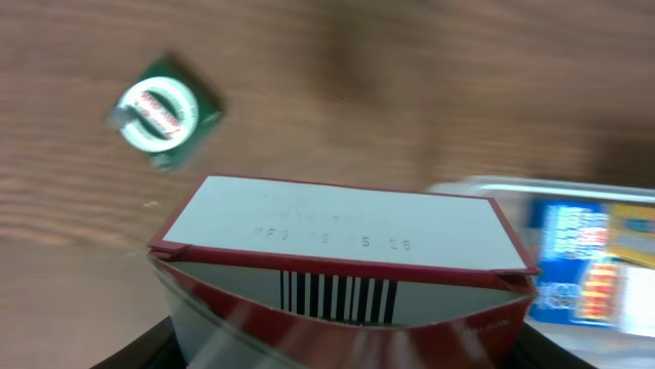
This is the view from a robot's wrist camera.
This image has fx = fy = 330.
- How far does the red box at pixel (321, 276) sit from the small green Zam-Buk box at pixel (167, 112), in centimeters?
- Around 24.8 cm, point to point.
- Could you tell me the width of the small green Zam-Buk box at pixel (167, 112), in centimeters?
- The small green Zam-Buk box at pixel (167, 112): about 6.5 cm.
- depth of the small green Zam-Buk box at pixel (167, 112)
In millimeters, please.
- Looks like 258 mm.
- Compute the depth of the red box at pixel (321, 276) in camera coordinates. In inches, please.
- Close to 2.3 in.
